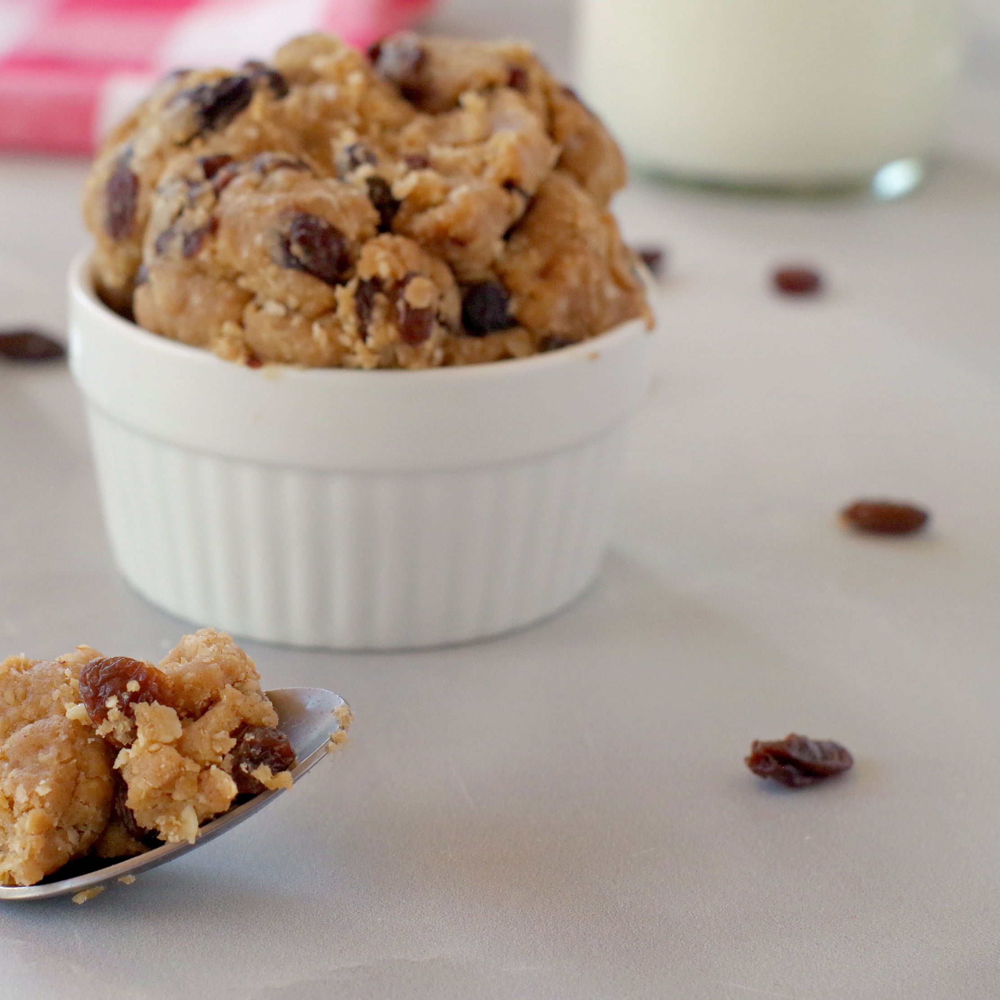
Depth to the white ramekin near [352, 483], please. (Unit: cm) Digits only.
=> 36.9
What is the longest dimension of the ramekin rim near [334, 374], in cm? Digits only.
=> 8.7
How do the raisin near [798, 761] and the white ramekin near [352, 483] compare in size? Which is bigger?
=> white ramekin
